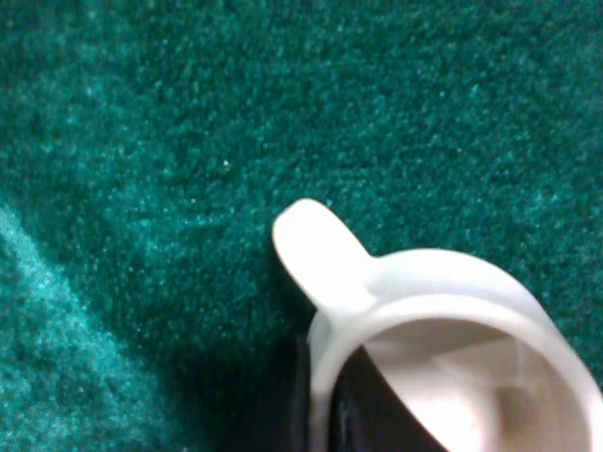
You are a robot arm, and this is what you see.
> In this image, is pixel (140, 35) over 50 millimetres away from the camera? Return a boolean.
true
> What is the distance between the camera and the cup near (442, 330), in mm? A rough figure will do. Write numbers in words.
one hundred twenty-three millimetres
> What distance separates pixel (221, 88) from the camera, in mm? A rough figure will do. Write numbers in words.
one hundred twenty millimetres
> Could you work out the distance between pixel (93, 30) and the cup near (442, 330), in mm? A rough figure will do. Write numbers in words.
ninety-five millimetres
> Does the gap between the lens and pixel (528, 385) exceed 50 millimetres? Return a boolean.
true
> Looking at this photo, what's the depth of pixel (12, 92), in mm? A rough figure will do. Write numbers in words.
one hundred eighteen millimetres
